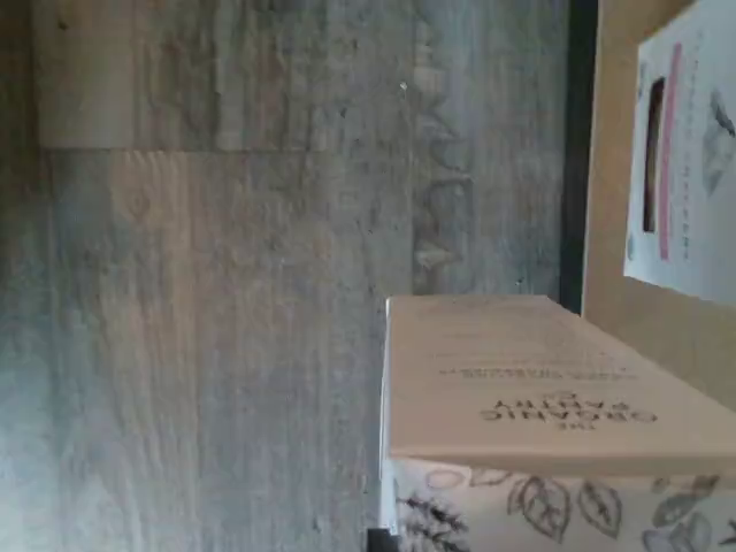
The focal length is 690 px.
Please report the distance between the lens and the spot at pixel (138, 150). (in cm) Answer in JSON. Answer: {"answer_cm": 44.4}
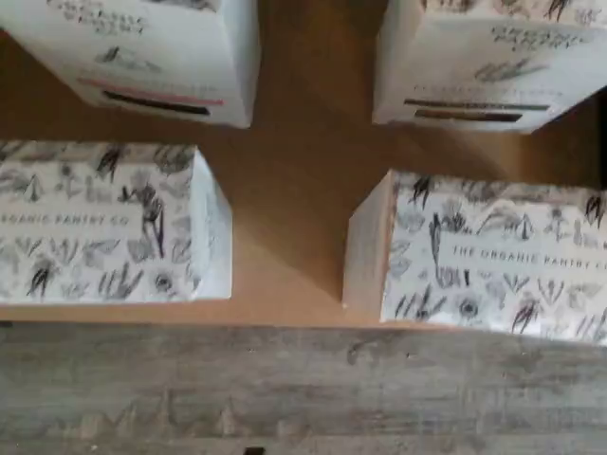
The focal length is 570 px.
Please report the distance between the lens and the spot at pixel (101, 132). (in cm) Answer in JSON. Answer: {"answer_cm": 42.0}
